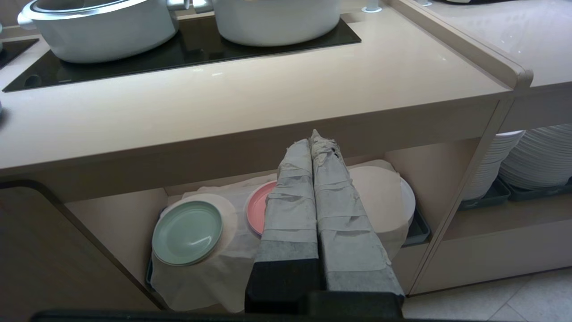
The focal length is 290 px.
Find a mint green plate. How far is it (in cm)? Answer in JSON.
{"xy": [187, 233], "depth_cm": 78.1}
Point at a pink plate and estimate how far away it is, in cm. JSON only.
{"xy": [257, 199], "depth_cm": 84.0}
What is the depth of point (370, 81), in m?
0.51
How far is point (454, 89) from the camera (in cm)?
47.0
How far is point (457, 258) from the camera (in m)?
0.88
